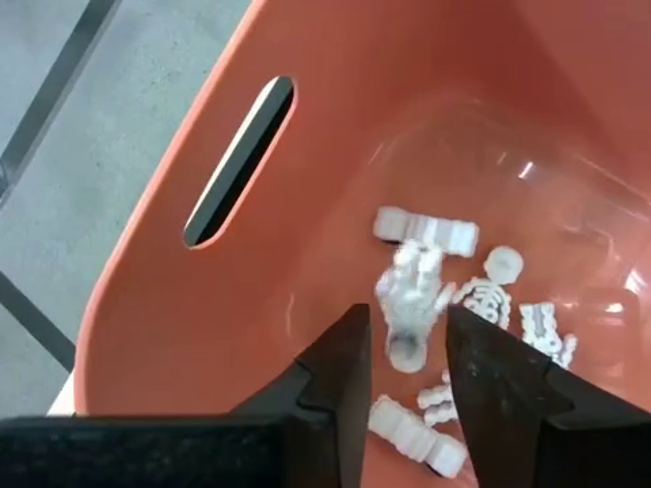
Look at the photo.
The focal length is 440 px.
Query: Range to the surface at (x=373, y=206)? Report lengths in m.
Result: 0.151 m.
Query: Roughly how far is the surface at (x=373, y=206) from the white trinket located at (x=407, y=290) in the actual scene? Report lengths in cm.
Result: 3.1 cm.
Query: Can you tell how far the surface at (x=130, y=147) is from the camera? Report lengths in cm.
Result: 112.7 cm.
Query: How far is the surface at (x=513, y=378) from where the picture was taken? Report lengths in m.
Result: 0.066 m.
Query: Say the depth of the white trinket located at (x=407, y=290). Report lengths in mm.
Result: 142 mm.
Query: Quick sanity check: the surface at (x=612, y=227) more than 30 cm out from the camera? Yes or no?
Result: No.
